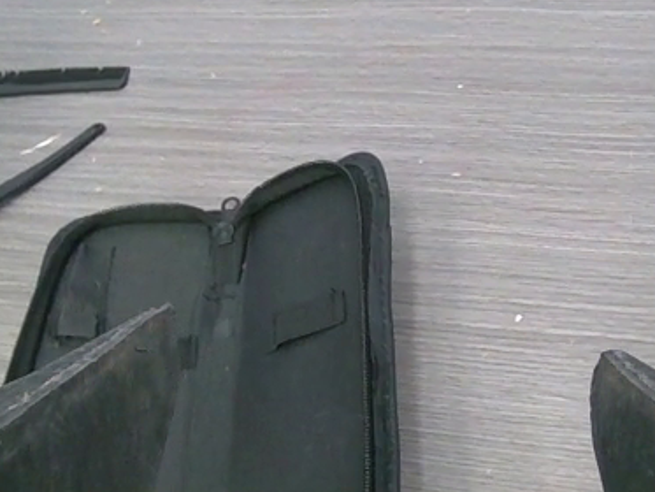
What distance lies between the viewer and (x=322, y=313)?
12.87 inches

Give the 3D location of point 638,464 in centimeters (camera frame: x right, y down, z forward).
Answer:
(4.9, 3.4, 11.4)

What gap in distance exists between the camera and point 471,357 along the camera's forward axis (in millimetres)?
337

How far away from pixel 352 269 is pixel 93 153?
21.1cm

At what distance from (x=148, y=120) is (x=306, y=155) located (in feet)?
0.358

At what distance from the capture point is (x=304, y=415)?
309 mm

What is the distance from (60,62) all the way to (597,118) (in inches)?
13.61

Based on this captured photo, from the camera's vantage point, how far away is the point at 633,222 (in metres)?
0.357

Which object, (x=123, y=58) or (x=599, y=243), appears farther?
(x=123, y=58)

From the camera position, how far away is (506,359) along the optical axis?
33.2 centimetres

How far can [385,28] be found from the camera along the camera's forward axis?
0.470 meters

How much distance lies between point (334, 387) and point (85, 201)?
214 millimetres

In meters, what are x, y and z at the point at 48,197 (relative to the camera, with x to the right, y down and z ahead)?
(-0.160, -0.027, 0.452)

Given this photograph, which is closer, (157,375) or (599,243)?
(157,375)

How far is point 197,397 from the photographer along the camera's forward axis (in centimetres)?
34.9

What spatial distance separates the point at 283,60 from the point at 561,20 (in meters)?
0.168

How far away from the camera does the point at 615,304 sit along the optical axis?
13.18 inches

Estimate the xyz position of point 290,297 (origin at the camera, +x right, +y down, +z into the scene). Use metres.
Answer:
(-0.016, 0.024, 0.348)

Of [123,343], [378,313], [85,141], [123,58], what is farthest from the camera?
[123,58]

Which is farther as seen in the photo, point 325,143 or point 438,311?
point 325,143

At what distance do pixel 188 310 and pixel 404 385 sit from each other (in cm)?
11.4

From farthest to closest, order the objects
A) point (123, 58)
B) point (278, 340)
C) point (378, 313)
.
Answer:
point (123, 58)
point (278, 340)
point (378, 313)

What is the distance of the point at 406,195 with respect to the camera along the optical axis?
395mm
